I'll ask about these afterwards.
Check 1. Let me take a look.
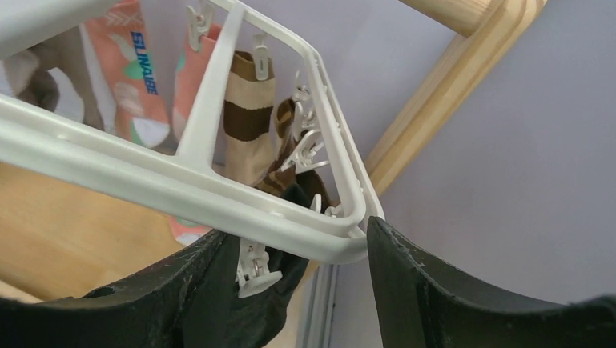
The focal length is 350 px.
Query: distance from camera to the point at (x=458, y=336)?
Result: The point at (x=458, y=336) sits about 2.3 inches away.
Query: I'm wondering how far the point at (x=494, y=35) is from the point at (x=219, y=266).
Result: I'd say 6.3 inches.
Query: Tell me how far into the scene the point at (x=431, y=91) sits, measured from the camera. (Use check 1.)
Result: Depth: 7.8 inches.
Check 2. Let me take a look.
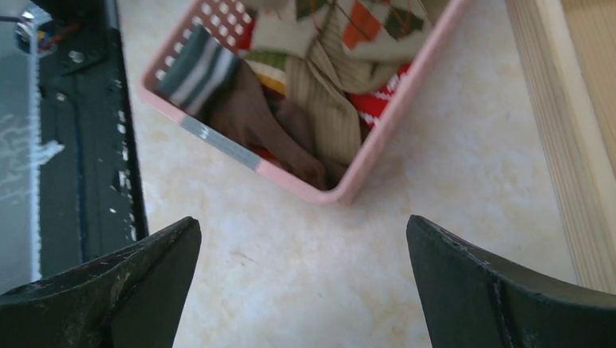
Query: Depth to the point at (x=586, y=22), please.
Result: 11.6 inches.
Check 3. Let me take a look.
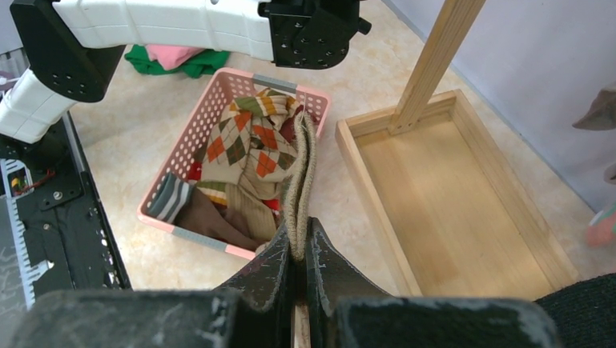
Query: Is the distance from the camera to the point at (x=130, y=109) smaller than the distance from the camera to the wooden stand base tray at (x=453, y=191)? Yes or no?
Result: No.
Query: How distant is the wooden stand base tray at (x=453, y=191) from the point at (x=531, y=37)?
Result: I get 11.1 inches.
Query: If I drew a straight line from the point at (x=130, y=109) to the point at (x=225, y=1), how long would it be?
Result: Roughly 19.3 inches.
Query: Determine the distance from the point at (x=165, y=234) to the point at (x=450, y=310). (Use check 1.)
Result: Roughly 24.5 inches.
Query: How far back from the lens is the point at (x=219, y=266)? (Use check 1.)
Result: That's 4.4 inches.
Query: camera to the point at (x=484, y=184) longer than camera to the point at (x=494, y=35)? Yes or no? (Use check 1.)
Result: Yes.
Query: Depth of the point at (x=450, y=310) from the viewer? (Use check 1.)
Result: 2.4 inches from the camera.
